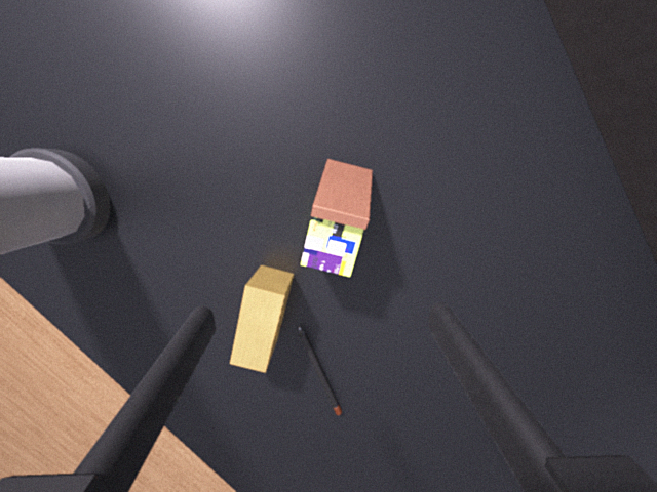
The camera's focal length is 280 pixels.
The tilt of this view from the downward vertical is 17°.
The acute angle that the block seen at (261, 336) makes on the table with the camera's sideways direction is 75°.
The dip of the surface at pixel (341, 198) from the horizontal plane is 62°.
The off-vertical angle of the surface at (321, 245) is 90°.
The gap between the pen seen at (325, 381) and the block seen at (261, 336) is 20 millimeters.
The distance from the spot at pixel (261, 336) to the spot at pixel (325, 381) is 115 millimeters.
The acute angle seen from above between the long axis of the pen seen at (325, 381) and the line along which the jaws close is 69°.
